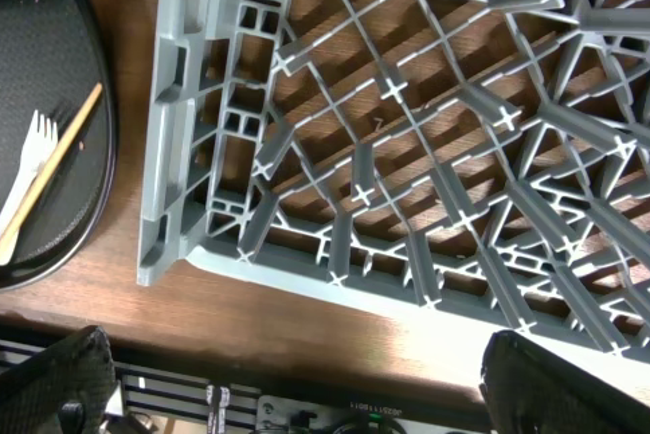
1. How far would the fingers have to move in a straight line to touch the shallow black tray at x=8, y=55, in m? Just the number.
0.333
